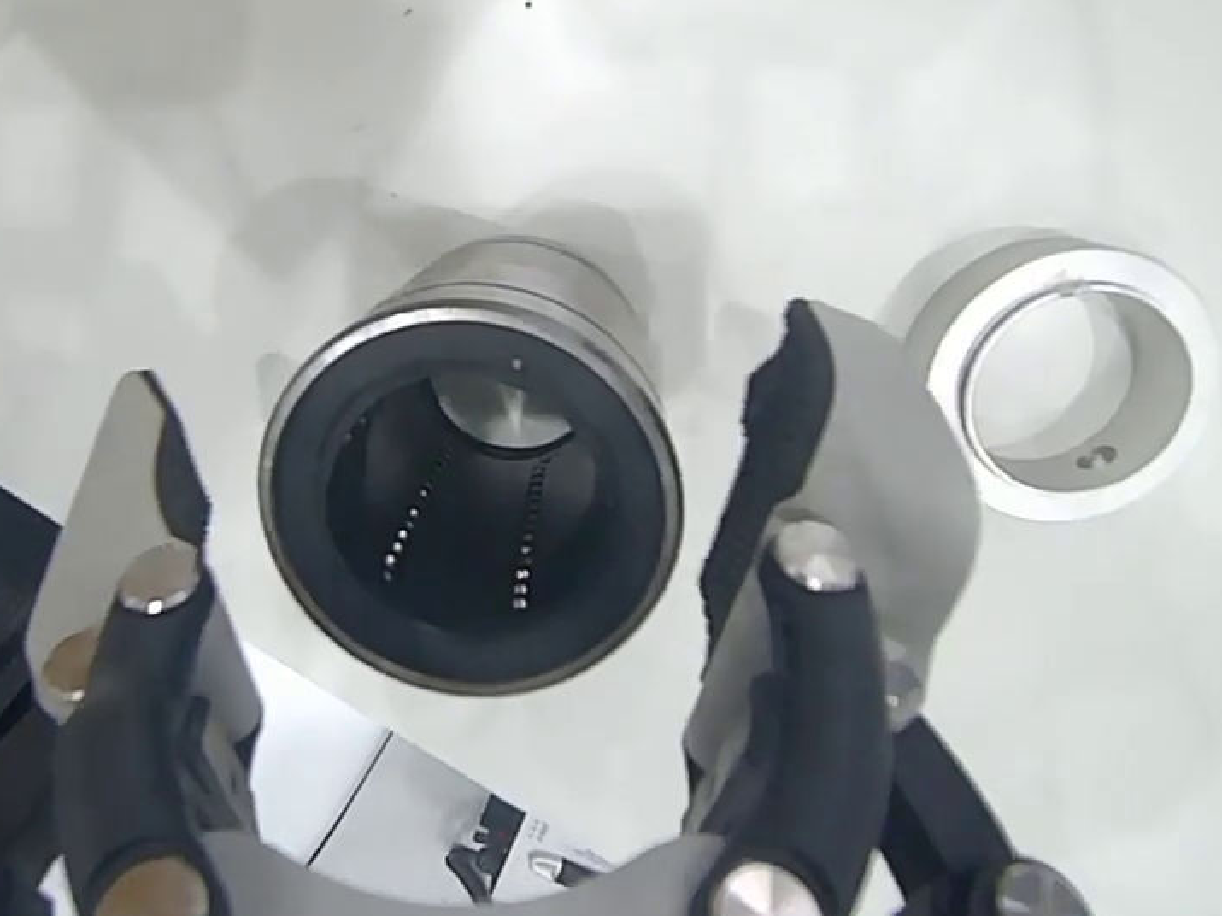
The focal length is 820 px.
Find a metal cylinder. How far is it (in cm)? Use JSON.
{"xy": [465, 472], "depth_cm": 14.4}
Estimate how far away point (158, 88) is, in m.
0.160
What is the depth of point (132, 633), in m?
0.084
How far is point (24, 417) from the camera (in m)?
0.183
